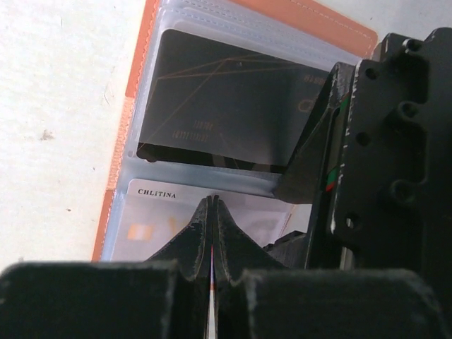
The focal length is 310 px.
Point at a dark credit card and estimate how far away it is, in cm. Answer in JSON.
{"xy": [232, 97], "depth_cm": 11.8}
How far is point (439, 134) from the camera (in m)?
0.067
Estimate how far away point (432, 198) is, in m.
0.061
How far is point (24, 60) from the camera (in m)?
0.109
